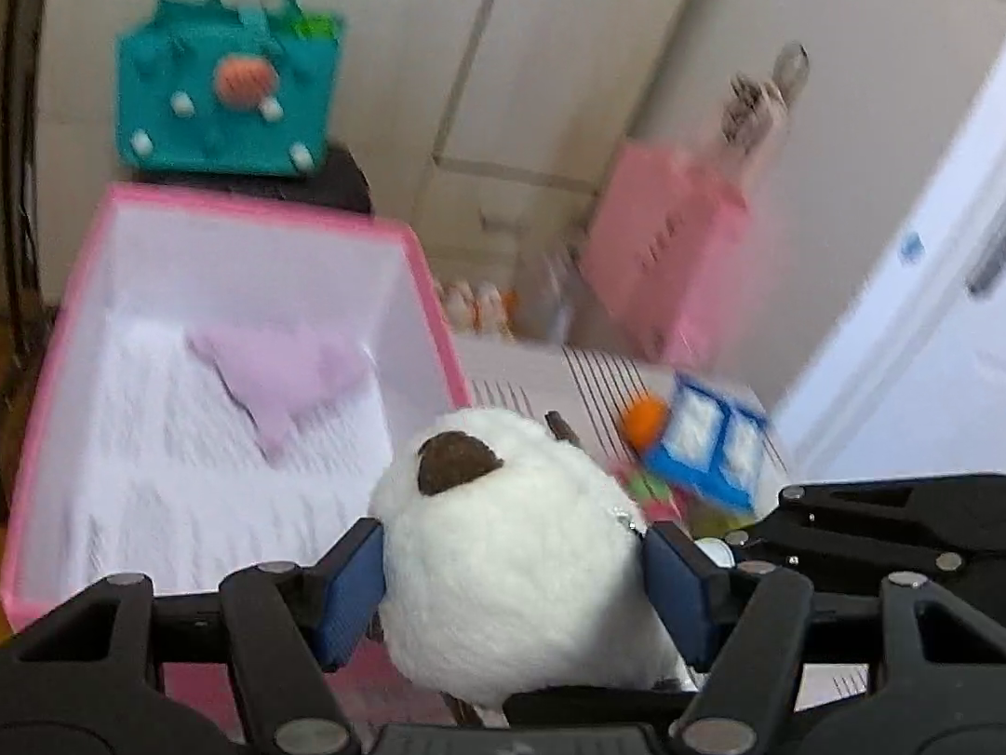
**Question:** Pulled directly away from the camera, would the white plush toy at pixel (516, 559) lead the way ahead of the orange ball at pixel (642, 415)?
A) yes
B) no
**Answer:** B

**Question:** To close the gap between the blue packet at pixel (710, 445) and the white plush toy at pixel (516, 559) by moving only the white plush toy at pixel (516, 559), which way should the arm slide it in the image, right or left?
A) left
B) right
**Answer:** B

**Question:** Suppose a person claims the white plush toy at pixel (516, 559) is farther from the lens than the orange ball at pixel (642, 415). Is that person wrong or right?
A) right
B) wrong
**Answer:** B

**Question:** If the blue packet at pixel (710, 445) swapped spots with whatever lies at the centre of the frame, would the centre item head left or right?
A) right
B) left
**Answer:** A

